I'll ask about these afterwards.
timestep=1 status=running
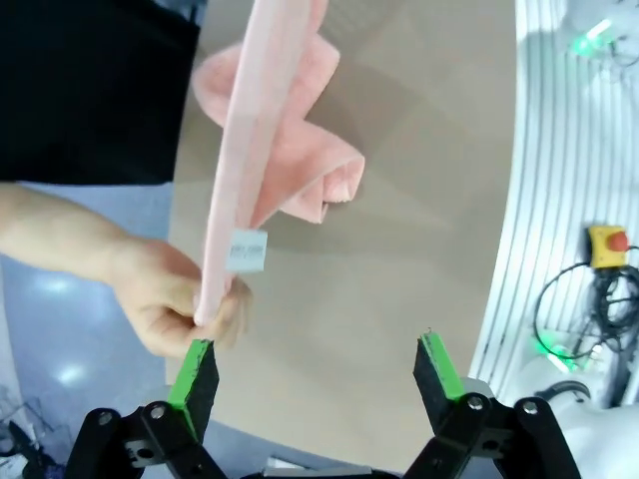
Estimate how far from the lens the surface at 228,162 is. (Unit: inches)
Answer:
about 7.5 in
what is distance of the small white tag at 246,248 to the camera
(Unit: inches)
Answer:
about 8.5 in
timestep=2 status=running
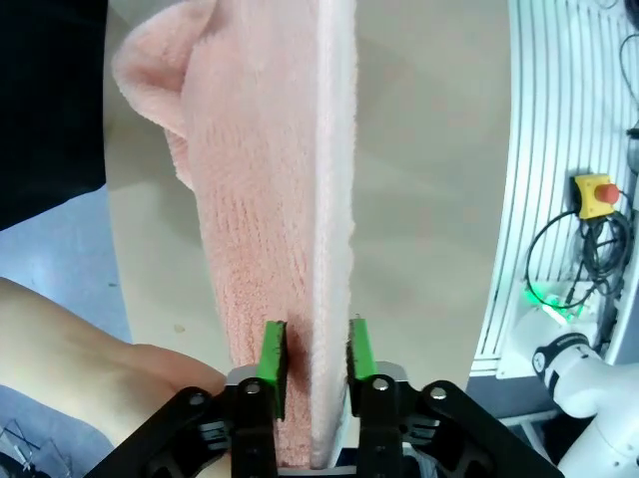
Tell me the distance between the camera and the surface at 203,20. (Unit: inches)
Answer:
about 16.3 in
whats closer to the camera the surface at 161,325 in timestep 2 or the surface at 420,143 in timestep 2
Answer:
the surface at 420,143 in timestep 2
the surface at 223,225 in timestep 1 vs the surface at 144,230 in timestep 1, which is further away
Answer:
the surface at 144,230 in timestep 1
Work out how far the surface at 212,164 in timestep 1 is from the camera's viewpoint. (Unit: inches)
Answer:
about 25.2 in
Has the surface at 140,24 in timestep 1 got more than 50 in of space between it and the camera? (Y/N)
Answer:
N
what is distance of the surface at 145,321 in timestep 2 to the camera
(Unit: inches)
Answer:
about 22.3 in
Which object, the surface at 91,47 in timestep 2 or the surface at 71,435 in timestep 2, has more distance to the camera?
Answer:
the surface at 71,435 in timestep 2
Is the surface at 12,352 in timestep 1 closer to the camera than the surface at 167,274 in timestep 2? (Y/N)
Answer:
N
